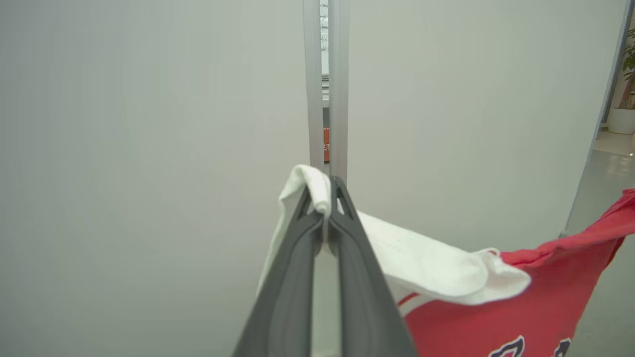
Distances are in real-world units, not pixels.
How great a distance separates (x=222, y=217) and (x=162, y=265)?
14.6 centimetres

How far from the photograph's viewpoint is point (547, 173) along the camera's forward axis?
63.3 centimetres

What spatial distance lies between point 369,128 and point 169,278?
50.5cm

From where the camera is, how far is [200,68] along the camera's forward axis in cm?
39.3

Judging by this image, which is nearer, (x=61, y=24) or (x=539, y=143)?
(x=61, y=24)

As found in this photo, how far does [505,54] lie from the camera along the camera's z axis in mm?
552

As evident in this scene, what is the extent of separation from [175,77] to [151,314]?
46.7 cm

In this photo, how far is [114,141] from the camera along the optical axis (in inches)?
15.05

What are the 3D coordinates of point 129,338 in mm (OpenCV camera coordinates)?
(-390, 349, 477)

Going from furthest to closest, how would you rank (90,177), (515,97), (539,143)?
(539,143) → (515,97) → (90,177)

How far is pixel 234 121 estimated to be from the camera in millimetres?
431

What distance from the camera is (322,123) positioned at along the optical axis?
1.576ft

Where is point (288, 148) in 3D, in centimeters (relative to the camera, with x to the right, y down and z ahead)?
(-5.6, -4.5, 47.4)

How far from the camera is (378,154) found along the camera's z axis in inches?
21.19

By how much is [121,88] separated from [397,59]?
493mm

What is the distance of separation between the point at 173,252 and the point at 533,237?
1.031 meters

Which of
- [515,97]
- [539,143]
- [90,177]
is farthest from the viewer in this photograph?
[539,143]

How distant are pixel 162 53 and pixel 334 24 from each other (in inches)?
11.37

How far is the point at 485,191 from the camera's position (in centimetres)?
66.1

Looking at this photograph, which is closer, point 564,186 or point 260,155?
point 260,155

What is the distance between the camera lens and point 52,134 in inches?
13.88

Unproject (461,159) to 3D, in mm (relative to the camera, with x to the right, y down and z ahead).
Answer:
(367, -29, 613)

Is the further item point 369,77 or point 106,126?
point 369,77
